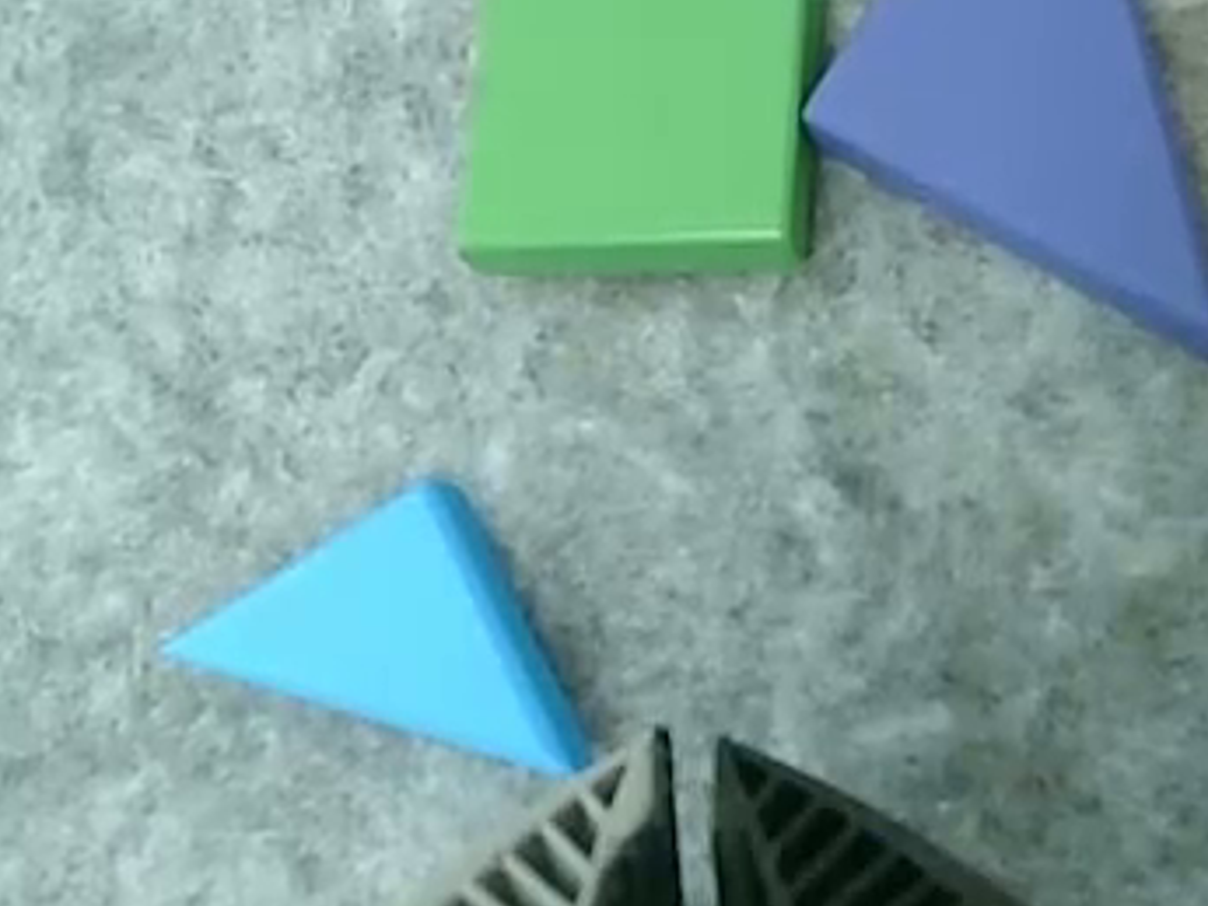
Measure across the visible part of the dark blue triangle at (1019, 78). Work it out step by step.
Actual span ≈ 3.3 cm
Edge pixels: (814, 138), (1151, 40)
Span in the image = √((1151 − 814)² + (138 − 40)²) = 351 px
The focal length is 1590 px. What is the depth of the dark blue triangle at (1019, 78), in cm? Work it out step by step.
Distance from the camera = focal length × actual span / span in the image = 1590 × 3.3 / 351 = 14.9 cm
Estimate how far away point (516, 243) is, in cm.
15.9
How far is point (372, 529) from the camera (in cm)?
15.2
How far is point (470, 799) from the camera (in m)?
0.154
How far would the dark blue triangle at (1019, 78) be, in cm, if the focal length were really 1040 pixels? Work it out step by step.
Distance from the camera = focal length × actual span / span in the image = 1040 × 3.3 / 351 = 9.8 cm
